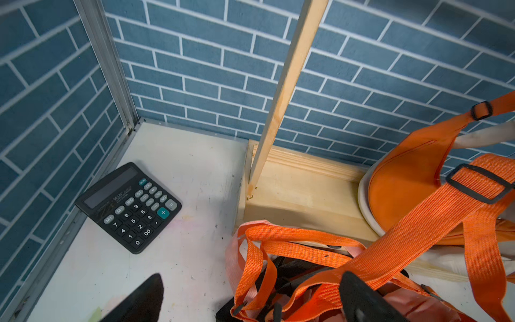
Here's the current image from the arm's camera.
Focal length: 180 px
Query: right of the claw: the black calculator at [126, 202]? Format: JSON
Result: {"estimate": false}
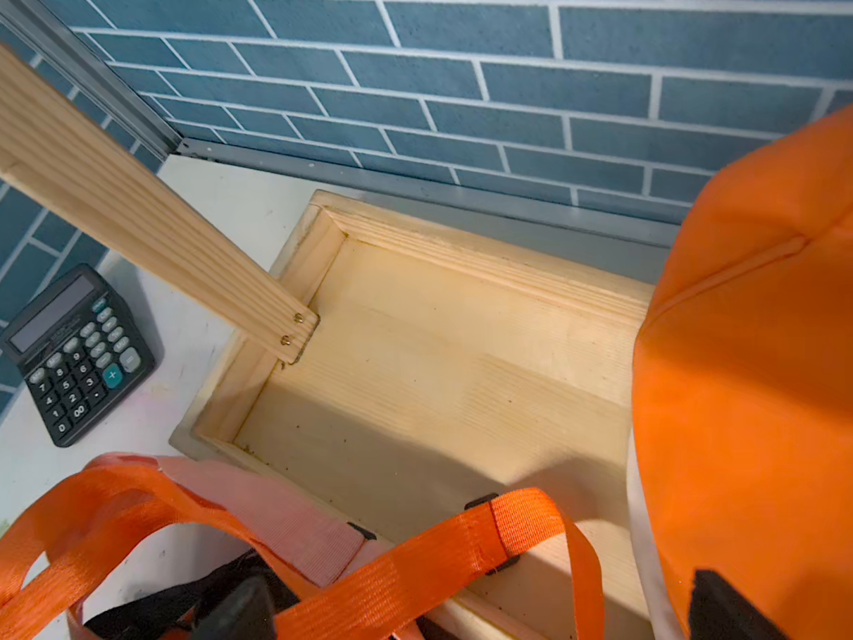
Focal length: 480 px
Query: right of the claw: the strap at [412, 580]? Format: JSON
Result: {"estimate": false}
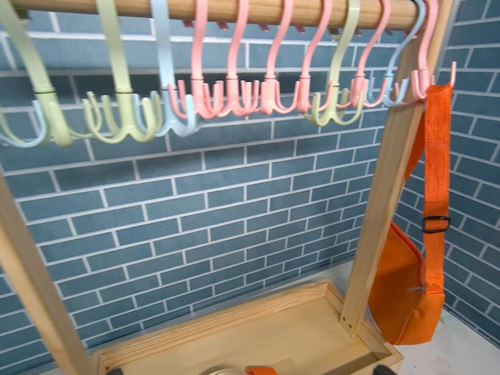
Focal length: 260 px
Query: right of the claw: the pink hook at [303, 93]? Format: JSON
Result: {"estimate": true}
